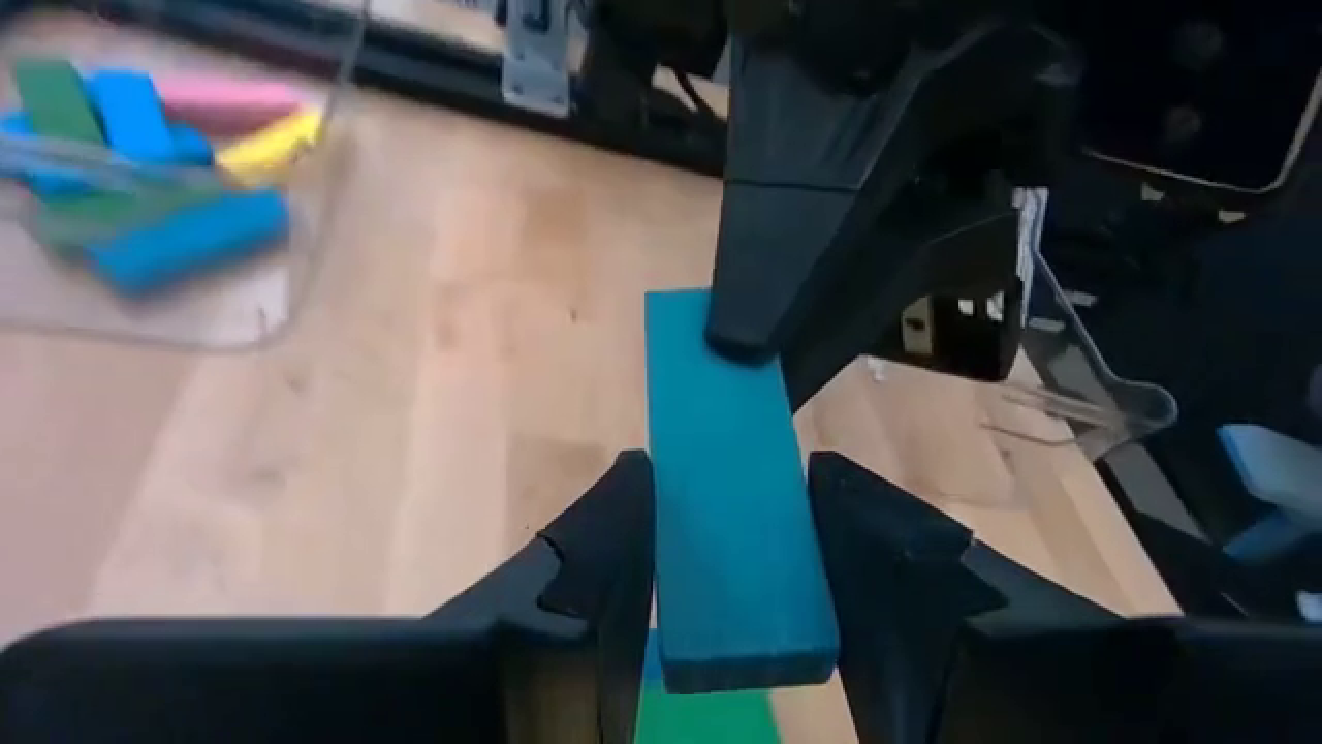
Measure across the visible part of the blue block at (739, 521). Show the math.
Actual size ~ 5.1 cm
Edge pixels: (727, 360), (752, 687)
Apparent size = sqrt((752 - 727)**2 + (687 - 360)**2) = 328 px
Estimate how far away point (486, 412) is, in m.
0.335
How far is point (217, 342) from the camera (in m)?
0.307
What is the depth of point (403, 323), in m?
0.352
